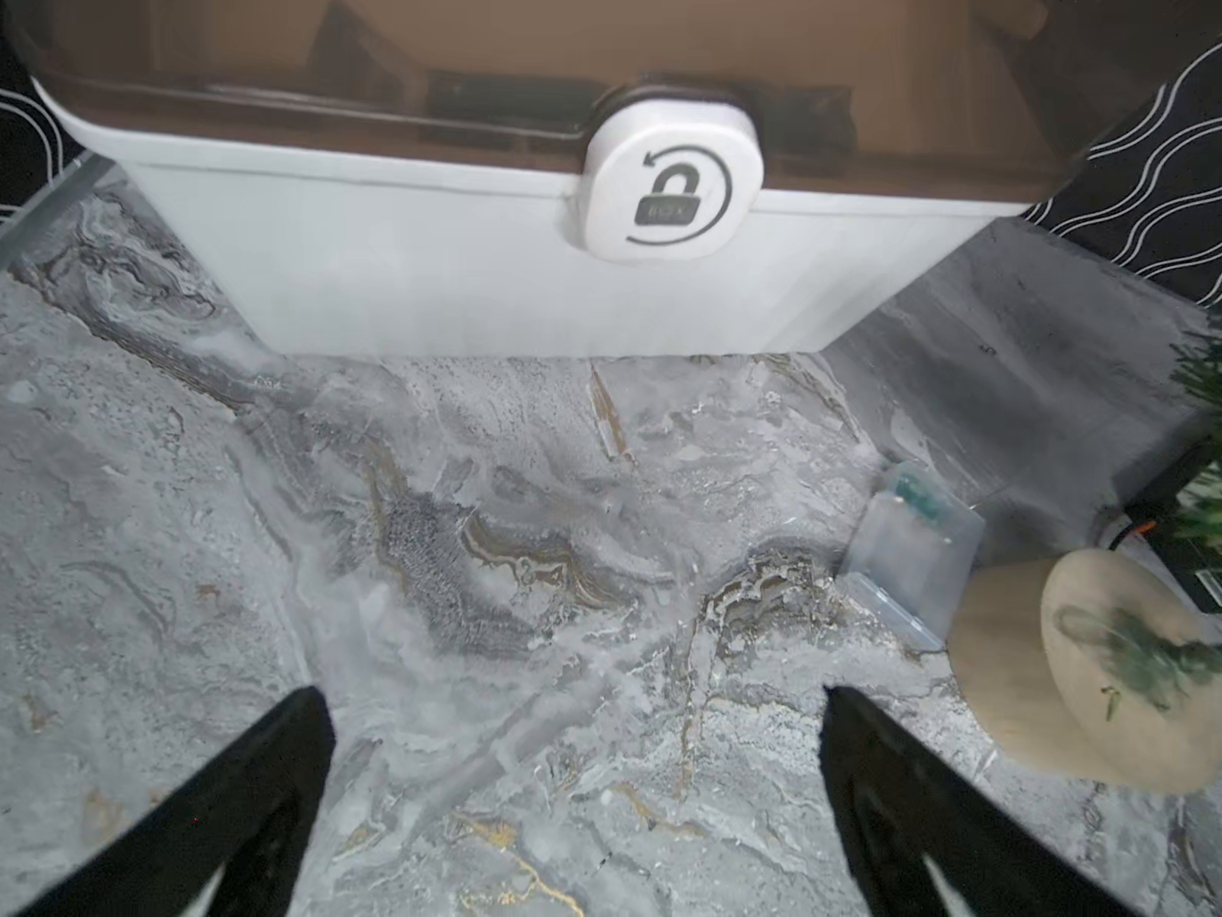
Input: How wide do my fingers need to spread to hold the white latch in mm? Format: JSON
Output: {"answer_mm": 50}
